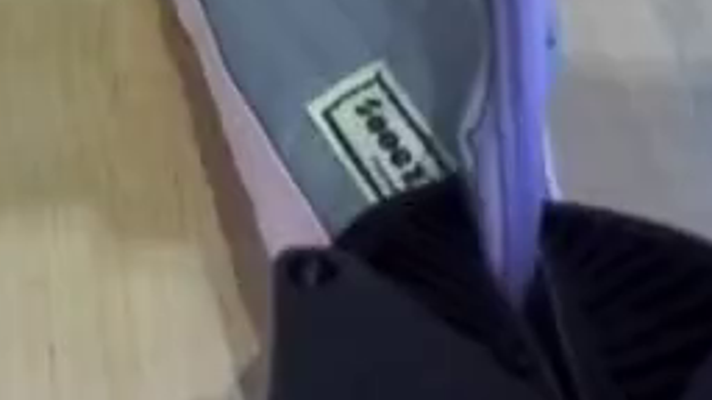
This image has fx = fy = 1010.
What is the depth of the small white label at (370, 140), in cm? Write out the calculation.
Real span ≈ 1.8 cm
Endpoints: (339, 163), (415, 110)
Apparent span = √((415 - 339)² + (163 - 110)²) = 93 px
Depth = focal length × real span / apparent span = 1010 × 1.8 / 93 = 19.5 cm
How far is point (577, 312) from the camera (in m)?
0.16
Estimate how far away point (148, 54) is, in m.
0.32
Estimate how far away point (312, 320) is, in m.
0.15
